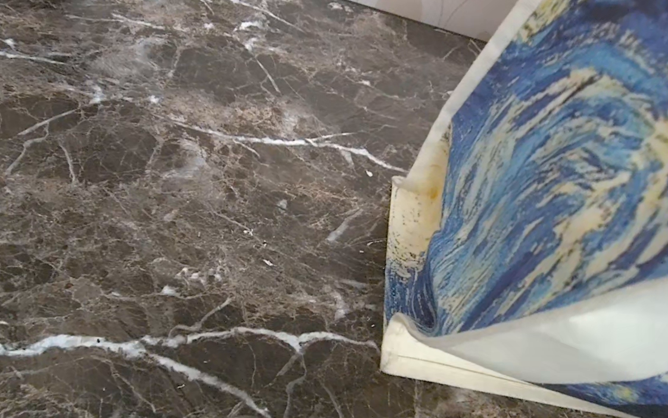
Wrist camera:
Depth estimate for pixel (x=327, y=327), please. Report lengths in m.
0.267 meters
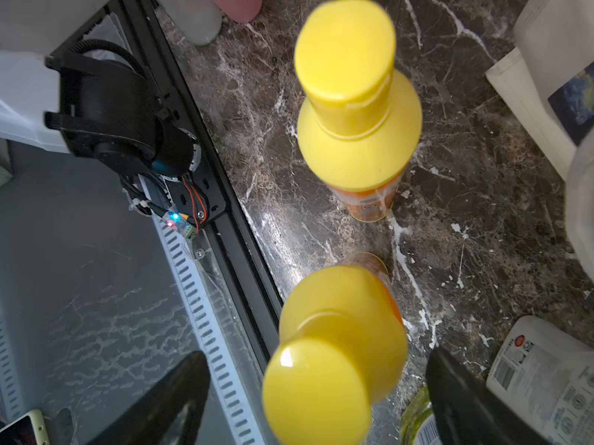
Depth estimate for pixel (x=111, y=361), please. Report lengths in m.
0.385 meters
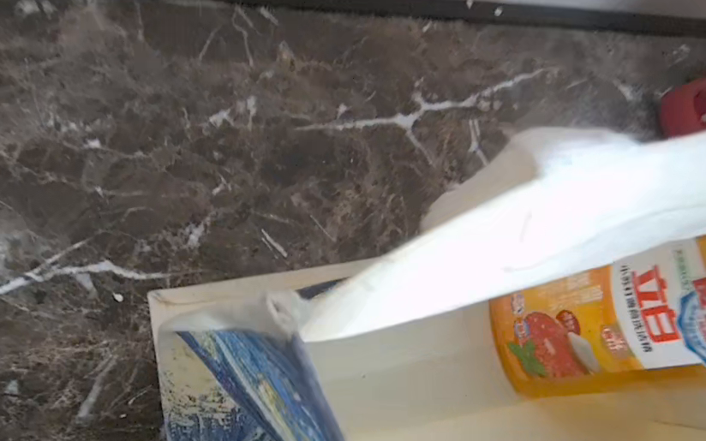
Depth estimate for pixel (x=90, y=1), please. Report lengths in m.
0.420 meters
